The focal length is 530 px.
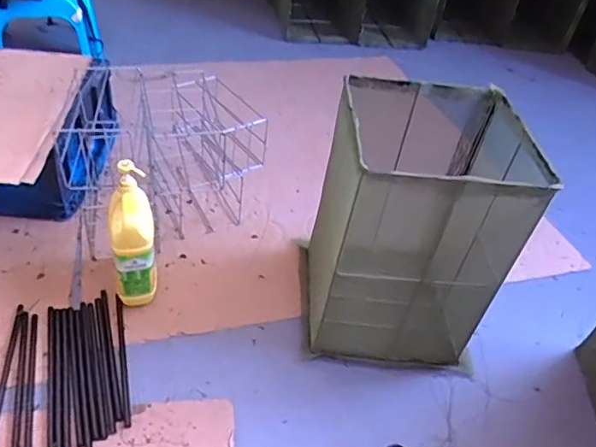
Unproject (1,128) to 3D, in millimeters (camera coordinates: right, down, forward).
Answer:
(-579, -185, 982)

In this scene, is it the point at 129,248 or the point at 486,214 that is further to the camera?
the point at 129,248

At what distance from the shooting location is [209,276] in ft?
3.49

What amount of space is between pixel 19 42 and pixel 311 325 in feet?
5.25

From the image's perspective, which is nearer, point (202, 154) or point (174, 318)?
point (174, 318)

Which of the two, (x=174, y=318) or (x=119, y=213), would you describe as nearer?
(x=119, y=213)

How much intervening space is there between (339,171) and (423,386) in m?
0.40

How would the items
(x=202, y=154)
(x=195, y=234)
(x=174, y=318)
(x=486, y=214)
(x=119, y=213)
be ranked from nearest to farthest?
(x=486, y=214) → (x=119, y=213) → (x=174, y=318) → (x=195, y=234) → (x=202, y=154)

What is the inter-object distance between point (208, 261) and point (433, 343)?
46.3 centimetres

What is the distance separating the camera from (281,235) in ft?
3.79

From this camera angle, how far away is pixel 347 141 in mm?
841

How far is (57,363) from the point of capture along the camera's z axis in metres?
0.86

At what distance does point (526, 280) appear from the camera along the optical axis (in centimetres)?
114.8

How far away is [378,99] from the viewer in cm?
92.4

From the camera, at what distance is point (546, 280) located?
116.3 centimetres

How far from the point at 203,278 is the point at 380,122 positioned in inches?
18.14

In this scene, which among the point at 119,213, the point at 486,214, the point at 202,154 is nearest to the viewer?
the point at 486,214

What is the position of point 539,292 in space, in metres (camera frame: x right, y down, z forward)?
(0.500, 0.142, 1.144)

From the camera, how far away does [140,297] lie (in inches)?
38.00

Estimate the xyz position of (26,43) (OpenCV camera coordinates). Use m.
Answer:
(-0.970, -0.645, 1.793)

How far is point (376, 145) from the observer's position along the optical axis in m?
1.06

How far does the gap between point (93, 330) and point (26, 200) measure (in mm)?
357

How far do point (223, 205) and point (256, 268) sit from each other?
0.615ft
